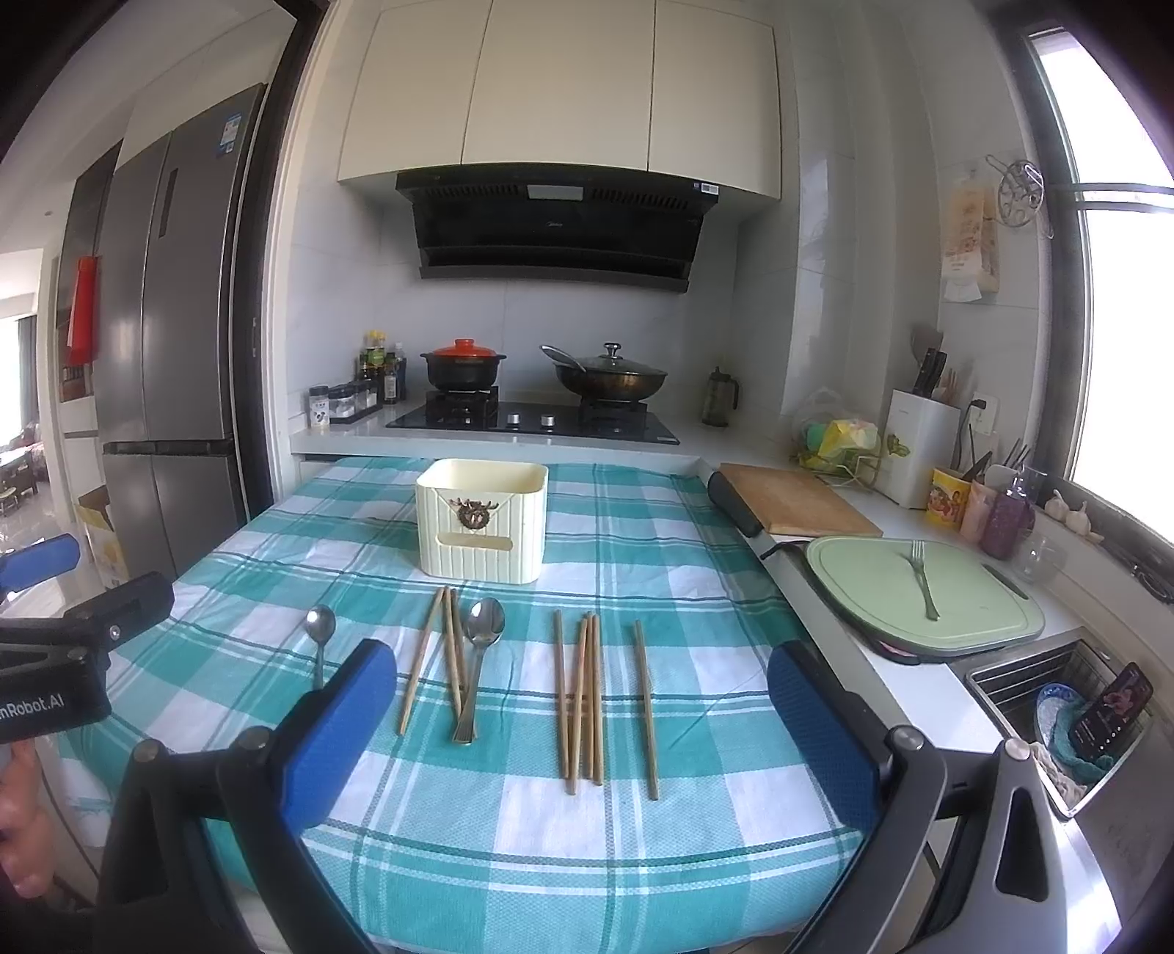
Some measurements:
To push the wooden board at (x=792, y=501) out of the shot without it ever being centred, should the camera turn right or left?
left
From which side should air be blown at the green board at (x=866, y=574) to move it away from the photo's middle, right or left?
left
